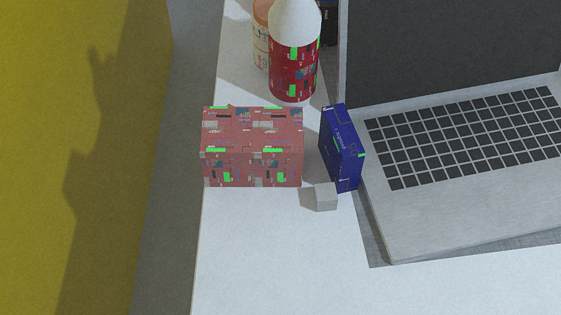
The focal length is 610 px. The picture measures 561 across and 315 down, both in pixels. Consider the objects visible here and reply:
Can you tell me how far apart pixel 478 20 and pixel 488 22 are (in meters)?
0.02

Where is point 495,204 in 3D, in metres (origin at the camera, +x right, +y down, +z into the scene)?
(0.258, 0.057, 0.735)

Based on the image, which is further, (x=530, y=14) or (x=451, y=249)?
(x=530, y=14)

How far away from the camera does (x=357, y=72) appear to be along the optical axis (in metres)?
0.77

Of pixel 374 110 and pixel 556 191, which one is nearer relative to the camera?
pixel 556 191

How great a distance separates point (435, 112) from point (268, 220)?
0.27 m

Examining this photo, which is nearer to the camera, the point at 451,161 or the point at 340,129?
the point at 340,129

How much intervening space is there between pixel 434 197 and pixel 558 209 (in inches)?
5.80

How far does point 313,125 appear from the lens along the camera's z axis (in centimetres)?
81.4

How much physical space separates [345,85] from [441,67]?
0.13 m

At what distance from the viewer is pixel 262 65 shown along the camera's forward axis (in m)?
0.85

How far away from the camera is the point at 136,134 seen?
4.828ft

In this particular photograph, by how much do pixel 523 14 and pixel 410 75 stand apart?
15.6cm

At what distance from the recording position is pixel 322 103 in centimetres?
83.5

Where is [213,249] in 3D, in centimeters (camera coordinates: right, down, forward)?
(-7.8, 10.8, 71.2)

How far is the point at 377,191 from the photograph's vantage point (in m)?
0.74

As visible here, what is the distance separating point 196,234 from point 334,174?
880 mm

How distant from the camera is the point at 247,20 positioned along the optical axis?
3.029 feet

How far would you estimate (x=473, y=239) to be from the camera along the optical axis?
2.325 ft

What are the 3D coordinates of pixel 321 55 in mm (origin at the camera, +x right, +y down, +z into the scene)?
(59, -148, 885)

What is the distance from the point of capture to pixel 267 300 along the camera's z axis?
2.223 ft
